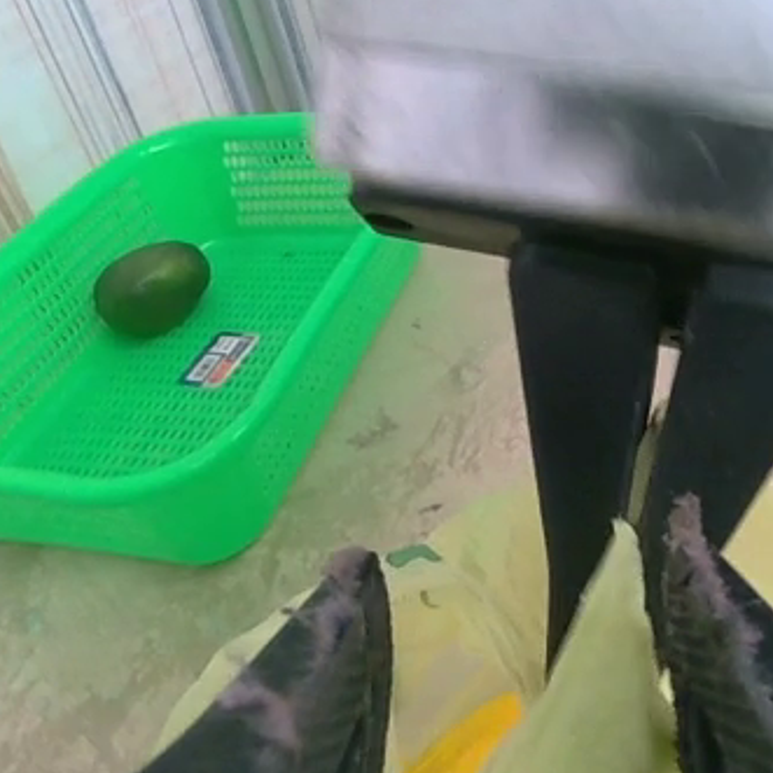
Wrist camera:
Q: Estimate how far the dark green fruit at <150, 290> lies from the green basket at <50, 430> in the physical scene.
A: ~4.3 inches
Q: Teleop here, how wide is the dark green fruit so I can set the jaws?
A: ~3.2 inches
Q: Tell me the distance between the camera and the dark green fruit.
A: ~24.3 inches
